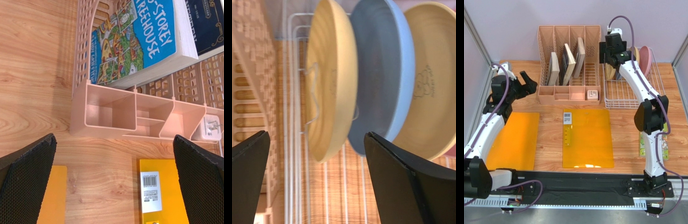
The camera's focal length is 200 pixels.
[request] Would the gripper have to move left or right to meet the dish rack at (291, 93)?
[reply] left
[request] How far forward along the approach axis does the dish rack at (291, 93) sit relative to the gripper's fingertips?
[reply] 16.6 centimeters
